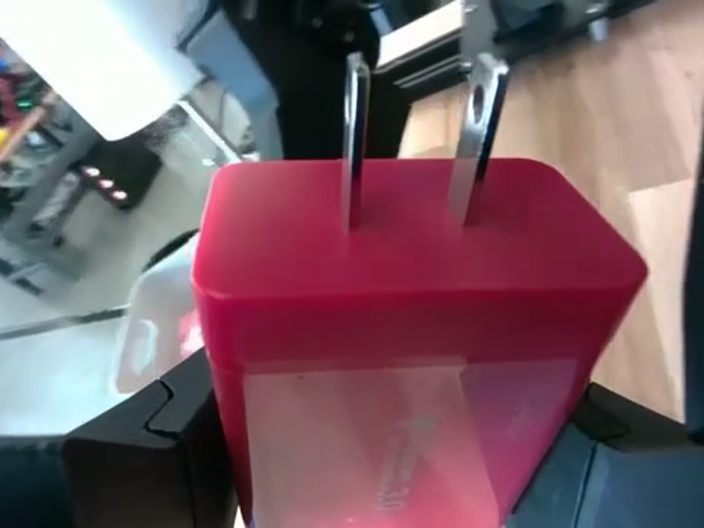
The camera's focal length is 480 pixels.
- range to point (310,123) (inches): 4.8
- point (698,465)/point (537,34) farther from lens: point (537,34)
- deeper of point (137,90) and point (59,148): point (59,148)
- Euclidean point (574,225)–point (65,160) (inches): 148.0
- depth of point (574,225) (inches): 2.1
